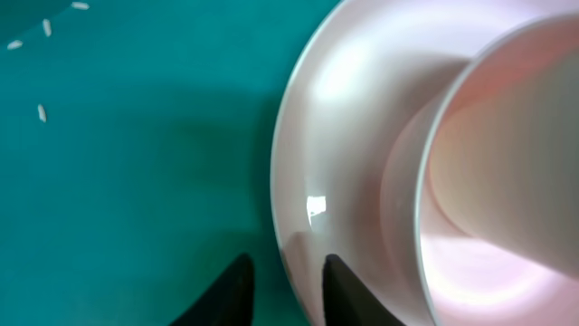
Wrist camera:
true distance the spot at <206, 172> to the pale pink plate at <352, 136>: 62mm
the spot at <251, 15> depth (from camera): 126mm
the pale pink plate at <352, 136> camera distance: 122mm
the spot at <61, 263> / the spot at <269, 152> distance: 90mm
